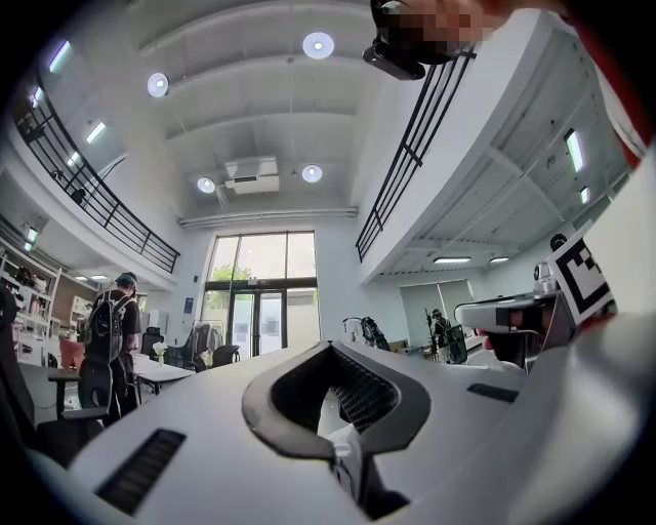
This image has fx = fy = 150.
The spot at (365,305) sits 438 cm from the camera.
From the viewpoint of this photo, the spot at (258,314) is 419 cm away.
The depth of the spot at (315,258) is 488 cm.
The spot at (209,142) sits 330 cm from the camera.
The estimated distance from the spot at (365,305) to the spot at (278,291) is 262 cm.
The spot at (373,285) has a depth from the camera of 463 cm.
